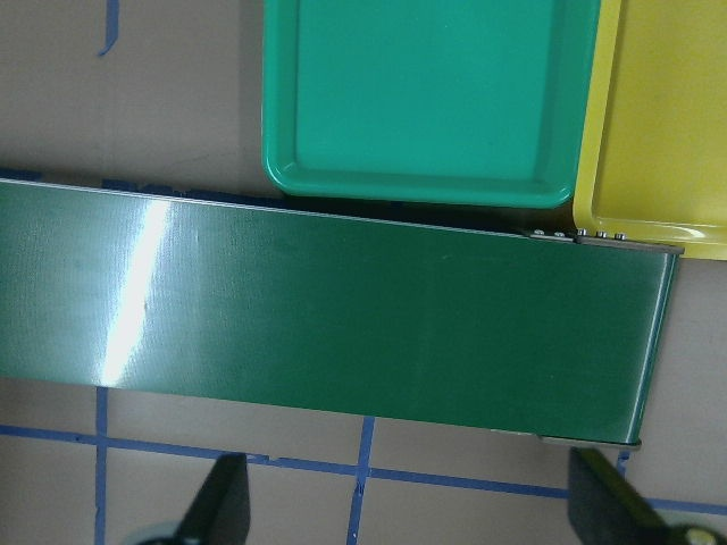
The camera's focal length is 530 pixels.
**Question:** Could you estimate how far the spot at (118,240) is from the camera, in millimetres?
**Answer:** It's 383 millimetres away.

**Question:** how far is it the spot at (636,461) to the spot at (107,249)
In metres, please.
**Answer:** About 0.494 metres apart.

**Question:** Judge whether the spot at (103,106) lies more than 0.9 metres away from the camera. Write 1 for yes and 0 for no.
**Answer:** 0

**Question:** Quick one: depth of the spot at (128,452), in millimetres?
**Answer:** It's 493 millimetres away.

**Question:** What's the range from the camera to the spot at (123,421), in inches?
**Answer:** The depth is 19.2 inches.

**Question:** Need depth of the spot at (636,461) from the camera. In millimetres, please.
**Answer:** Looks like 489 millimetres.

